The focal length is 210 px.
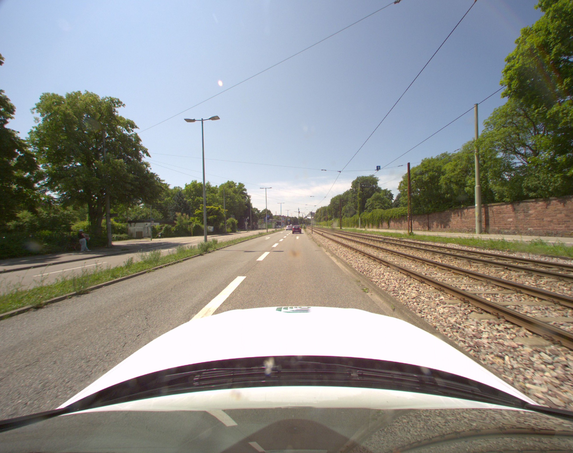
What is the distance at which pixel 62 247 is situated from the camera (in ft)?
53.3

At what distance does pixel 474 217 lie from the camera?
60.2 feet

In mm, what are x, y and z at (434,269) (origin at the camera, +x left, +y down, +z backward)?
(-4354, 1331, -6499)

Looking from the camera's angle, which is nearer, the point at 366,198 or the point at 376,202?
the point at 376,202

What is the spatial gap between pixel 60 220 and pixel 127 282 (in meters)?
45.8

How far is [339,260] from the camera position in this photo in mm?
8437

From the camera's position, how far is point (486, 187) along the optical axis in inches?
683

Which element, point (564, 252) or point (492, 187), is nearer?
point (564, 252)

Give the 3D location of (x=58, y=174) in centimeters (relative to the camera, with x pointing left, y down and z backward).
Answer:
(1837, -392, -1694)

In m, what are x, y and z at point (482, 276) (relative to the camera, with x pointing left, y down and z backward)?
(-4.71, 1.24, -5.26)

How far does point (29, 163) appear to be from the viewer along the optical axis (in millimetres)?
16171

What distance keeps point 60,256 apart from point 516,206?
30759mm

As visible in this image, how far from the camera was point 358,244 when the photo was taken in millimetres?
14424

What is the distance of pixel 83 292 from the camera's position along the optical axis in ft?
16.6

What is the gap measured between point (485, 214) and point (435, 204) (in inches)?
241

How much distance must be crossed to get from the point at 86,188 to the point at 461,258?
1023 inches

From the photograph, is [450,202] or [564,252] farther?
[450,202]

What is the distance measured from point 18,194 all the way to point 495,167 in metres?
38.5

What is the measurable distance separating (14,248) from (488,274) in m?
23.7

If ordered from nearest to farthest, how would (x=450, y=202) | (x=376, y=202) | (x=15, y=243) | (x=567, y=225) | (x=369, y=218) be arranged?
(x=567, y=225), (x=15, y=243), (x=450, y=202), (x=369, y=218), (x=376, y=202)

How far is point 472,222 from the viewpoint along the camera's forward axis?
61.0ft

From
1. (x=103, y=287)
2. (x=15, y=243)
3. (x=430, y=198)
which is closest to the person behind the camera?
(x=103, y=287)

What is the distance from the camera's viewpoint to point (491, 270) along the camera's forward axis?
6.11 m
